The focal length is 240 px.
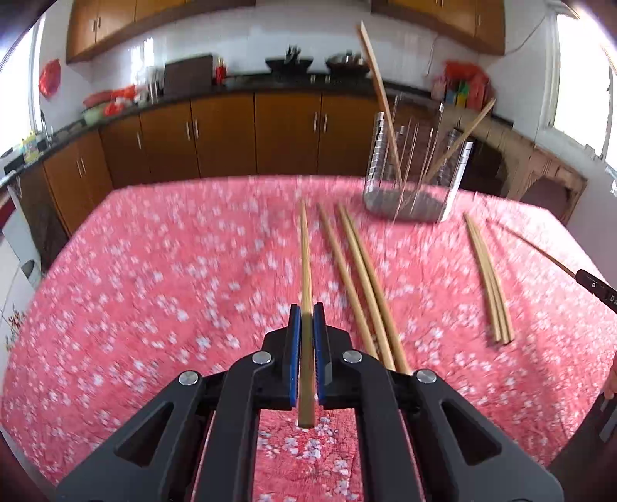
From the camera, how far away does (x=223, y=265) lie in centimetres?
24.4

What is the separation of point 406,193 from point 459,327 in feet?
0.65

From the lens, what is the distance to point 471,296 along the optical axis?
0.728ft

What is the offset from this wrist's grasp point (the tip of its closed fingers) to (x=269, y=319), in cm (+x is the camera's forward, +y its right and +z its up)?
(6.8, -3.3, -2.5)

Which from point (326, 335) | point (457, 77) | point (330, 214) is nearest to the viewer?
point (326, 335)

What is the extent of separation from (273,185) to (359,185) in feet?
0.49

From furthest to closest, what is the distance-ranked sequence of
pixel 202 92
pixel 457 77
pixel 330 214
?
pixel 457 77, pixel 202 92, pixel 330 214

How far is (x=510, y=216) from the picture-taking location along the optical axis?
39.0cm

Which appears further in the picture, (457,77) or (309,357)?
(457,77)

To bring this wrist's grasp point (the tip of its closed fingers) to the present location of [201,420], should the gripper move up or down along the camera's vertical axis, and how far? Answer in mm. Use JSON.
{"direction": "down", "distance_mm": 19}

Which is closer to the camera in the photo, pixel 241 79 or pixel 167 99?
pixel 167 99

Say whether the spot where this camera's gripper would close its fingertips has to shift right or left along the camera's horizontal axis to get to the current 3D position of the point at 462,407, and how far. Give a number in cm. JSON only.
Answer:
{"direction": "right", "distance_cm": 4.6}

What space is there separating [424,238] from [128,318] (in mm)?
367

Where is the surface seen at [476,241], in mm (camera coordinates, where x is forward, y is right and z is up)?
(299, 258, 14)

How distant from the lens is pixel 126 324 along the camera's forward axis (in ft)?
0.57

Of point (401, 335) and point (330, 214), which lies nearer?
point (401, 335)

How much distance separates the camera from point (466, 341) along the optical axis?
18.0 centimetres

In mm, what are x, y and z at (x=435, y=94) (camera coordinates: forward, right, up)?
(1494, 1099, 1344)

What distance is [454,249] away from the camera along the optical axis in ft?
0.93

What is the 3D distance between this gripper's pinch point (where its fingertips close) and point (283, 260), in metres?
0.13

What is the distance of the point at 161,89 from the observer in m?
1.32

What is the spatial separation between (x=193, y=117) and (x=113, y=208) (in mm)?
1124

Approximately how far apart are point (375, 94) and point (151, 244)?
1.40 m

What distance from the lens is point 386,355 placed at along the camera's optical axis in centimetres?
17.0

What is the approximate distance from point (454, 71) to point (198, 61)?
6.872 ft

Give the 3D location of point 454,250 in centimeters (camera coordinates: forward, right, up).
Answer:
(28.3, 20.2, 0.1)

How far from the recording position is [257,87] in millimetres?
1078
